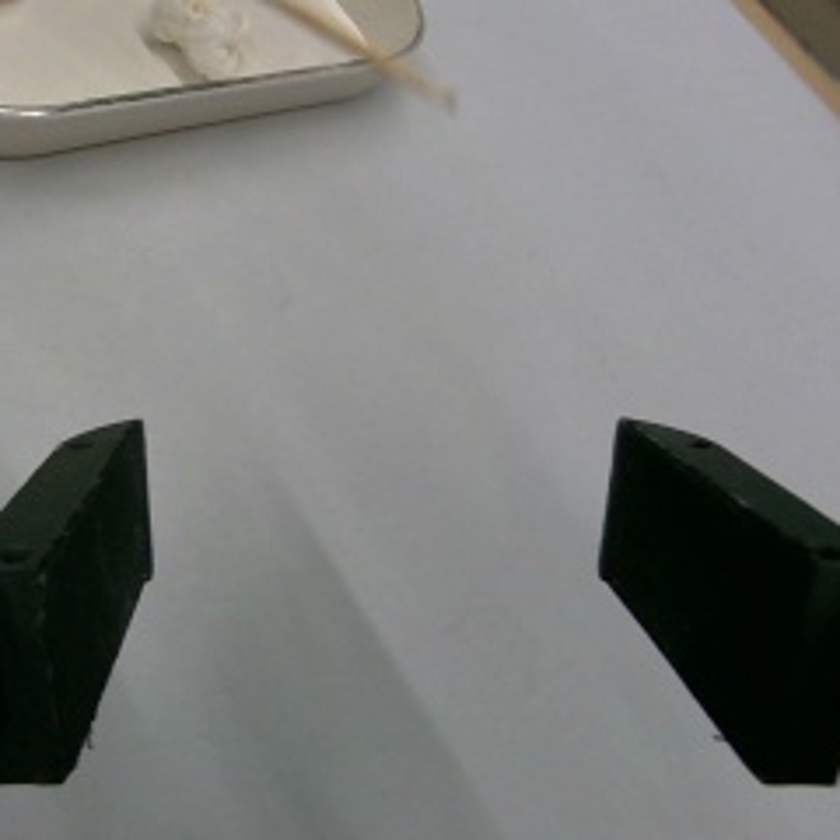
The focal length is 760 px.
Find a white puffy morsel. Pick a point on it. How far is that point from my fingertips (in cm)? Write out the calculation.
Where the fingertips would meet: pixel (370, 463), depth ~ 11.2 cm
White puffy morsel: pixel (222, 43), depth ~ 18.5 cm
Ahead = object depth - fingertip depth = 18.5 - 11.2 = 7.3 cm
Right of the fingertips ~ -3.0 cm
Down from the fingertips ~ -9.8 cm
Straight-line distance = sqrt(ahead**2 + right**2 + down**2) = sqrt(7.3**2 + (-3.0)**2 + (-9.8)**2) = 12.6 cm
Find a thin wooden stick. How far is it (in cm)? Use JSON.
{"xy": [341, 36], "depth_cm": 22.0}
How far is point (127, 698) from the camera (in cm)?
11.8
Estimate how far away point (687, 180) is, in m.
0.258
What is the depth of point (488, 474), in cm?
16.6
